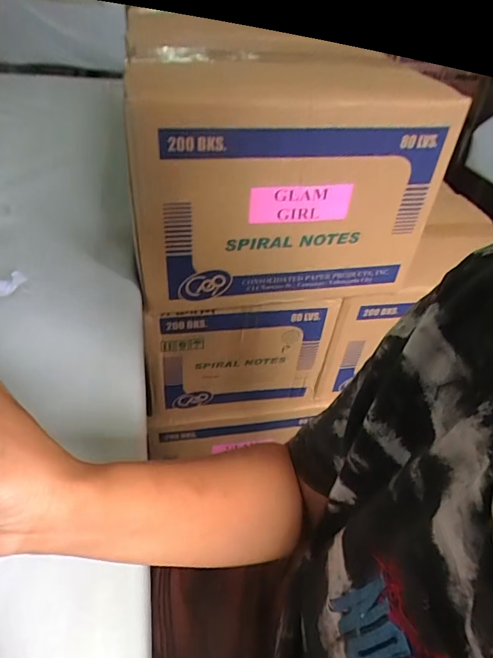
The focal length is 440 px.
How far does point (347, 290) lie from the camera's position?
0.700 metres

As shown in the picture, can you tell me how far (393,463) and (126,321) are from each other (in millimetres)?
413

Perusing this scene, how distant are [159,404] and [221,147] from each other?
507 millimetres

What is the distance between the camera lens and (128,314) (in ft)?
1.902

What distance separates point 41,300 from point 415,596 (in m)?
0.519

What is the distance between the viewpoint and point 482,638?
7.20 inches

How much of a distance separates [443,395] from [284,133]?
382 mm

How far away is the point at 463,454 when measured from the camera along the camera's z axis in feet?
0.681

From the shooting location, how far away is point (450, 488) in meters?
0.213

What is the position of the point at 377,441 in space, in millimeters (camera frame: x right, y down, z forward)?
(77, 66, 257)

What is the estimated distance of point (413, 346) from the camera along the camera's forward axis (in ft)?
0.797

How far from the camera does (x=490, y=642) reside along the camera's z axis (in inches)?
7.08

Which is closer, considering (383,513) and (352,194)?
(383,513)

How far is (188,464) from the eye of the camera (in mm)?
276

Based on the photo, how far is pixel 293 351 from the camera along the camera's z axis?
791 mm

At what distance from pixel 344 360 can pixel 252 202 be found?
0.410 meters

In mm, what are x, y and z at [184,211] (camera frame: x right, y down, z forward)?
(-79, -150, 559)

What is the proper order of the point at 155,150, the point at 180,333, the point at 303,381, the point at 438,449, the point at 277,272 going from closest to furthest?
the point at 438,449, the point at 155,150, the point at 277,272, the point at 180,333, the point at 303,381

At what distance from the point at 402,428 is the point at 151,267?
16.81 inches

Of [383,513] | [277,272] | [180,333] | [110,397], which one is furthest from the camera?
[180,333]

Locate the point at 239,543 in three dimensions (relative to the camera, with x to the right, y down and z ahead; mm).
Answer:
(-4, 139, 284)

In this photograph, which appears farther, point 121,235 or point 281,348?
point 281,348
